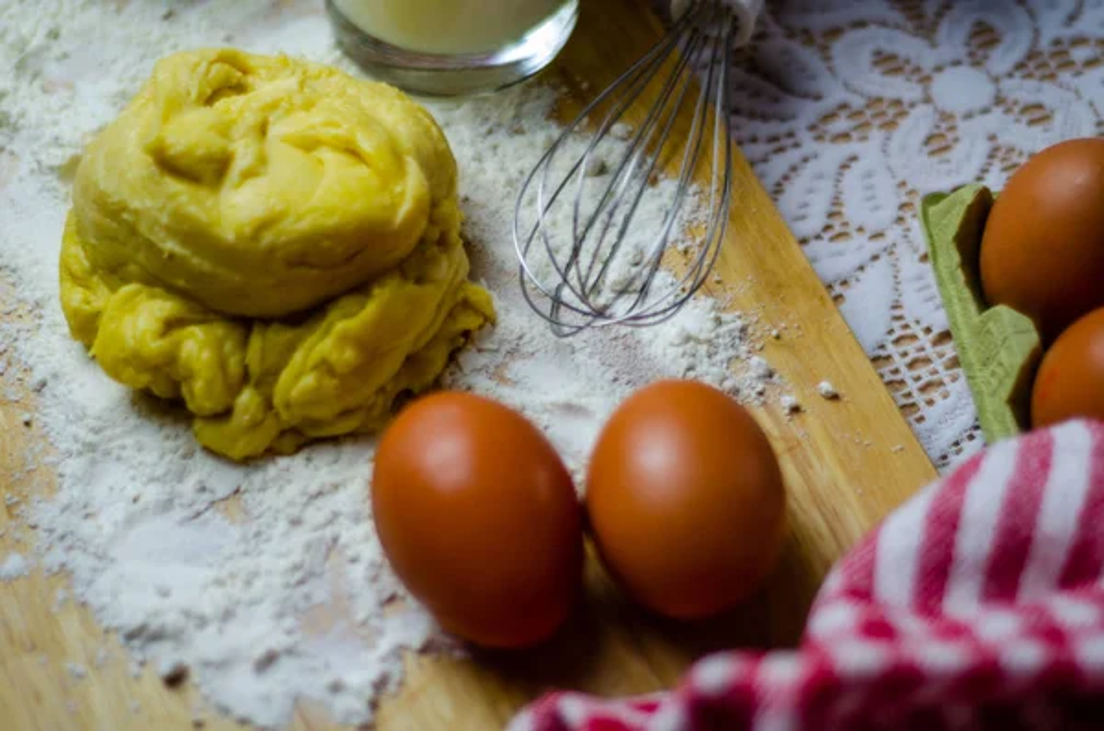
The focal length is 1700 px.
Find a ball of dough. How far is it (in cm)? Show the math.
Position in the image: (271, 249)
Edges: (80, 172), (470, 330)
Apparent size = sqrt((470 - 80)^2 + (330 - 172)^2) = 421 px
Actual size: about 10.2 cm
Depth = focal length * actual size / apparent size = 1700 * 10.2 / 421 = 41.2 cm
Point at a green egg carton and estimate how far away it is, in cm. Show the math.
Position in the image: (972, 317)
Edges: (944, 194), (1016, 433)
Apparent size = sqrt((1016 - 944)^2 + (433 - 194)^2) = 250 px
Actual size: about 6.3 cm
Depth = focal length * actual size / apparent size = 1700 * 6.3 / 250 = 42.8 cm
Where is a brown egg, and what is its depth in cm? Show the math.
Position in the image: (479, 520)
Edges: (420, 400), (538, 641)
Apparent size = sqrt((538 - 420)^2 + (641 - 400)^2) = 268 px
Actual size: about 5.8 cm
Depth = focal length * actual size / apparent size = 1700 * 5.8 / 268 = 36.8 cm
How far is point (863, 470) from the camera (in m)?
0.422
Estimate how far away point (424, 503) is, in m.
0.367
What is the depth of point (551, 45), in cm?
49.2
